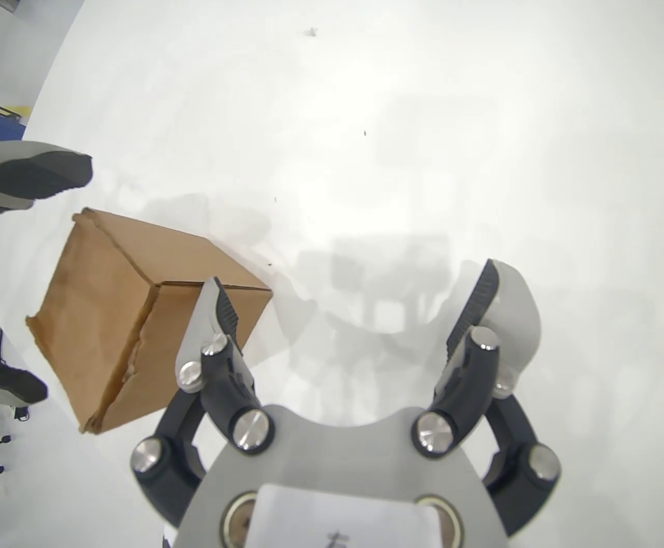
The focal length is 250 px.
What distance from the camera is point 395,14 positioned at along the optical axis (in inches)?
6.73

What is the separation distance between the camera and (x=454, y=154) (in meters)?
0.147

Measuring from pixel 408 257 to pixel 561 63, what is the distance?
14.4 centimetres

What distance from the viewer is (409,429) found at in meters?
0.057

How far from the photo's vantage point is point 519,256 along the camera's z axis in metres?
0.131

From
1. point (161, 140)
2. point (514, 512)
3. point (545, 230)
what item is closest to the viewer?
point (514, 512)

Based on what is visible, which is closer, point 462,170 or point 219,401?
point 219,401

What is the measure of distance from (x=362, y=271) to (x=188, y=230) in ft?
0.494

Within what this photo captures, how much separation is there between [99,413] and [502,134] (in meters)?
0.245

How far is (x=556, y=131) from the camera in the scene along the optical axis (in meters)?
0.132

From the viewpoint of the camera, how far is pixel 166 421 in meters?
0.070

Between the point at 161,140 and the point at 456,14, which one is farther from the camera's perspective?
the point at 161,140

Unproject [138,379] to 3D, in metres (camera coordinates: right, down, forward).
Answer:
(-0.088, 0.053, 0.104)

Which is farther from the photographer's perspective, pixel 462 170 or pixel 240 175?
pixel 240 175

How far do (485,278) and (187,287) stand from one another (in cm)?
11.9

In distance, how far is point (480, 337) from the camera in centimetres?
7.5

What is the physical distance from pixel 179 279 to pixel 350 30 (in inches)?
8.31

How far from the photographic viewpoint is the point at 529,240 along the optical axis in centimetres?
13.0

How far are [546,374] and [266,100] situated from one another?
10.14 inches

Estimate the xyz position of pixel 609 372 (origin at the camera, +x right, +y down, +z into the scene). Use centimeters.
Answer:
(13.2, 5.4, 11.2)

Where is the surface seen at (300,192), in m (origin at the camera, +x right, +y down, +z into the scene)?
(-0.026, -0.048, 0.175)

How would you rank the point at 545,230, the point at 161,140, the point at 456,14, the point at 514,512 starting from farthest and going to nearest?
1. the point at 161,140
2. the point at 456,14
3. the point at 545,230
4. the point at 514,512

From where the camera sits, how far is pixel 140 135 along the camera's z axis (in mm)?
241
